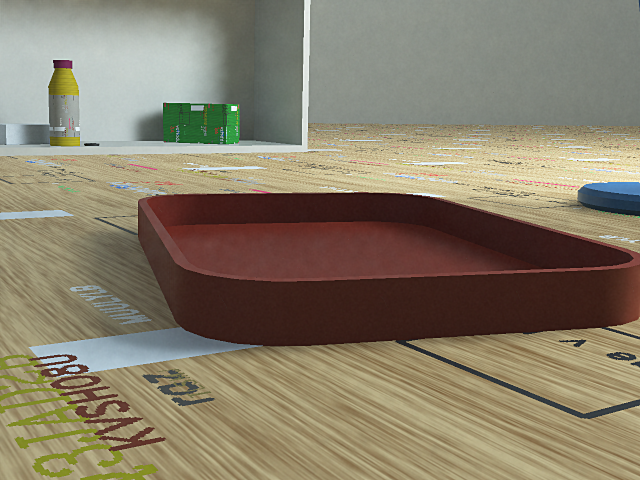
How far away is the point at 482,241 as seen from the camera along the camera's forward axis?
52.0 centimetres

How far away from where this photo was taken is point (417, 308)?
0.317 metres

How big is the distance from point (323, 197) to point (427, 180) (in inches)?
16.97

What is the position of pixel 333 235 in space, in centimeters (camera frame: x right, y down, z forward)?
(0.9, -0.3, 55.1)

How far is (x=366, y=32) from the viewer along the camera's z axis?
13.771 ft

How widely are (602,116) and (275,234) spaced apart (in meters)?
5.083

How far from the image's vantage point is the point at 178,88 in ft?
5.327

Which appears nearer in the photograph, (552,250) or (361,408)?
(361,408)

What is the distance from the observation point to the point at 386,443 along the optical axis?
8.66 inches

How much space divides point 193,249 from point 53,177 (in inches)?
20.52

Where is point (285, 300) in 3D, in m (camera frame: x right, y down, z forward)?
(-0.013, 0.022, 0.304)

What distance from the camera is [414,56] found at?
4.380 m

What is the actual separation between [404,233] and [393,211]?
0.180 ft

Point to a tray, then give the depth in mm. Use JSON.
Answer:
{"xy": [374, 249], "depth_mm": 500}

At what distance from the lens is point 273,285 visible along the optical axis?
0.991 ft

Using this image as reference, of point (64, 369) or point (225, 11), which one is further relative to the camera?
point (225, 11)

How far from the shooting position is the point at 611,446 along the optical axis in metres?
0.221

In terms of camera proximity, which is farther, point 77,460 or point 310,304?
point 310,304
